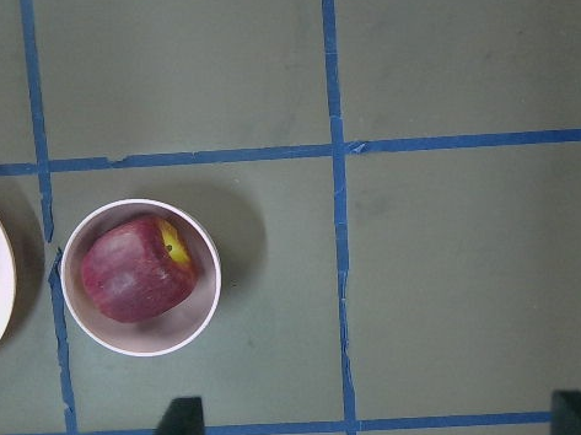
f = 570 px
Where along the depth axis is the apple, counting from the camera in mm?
Roughly 407 millimetres.

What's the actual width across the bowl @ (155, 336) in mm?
My estimate is 117 millimetres.

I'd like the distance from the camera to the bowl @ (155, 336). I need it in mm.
Close to 439 millimetres.

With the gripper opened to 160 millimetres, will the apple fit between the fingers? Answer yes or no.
Yes.

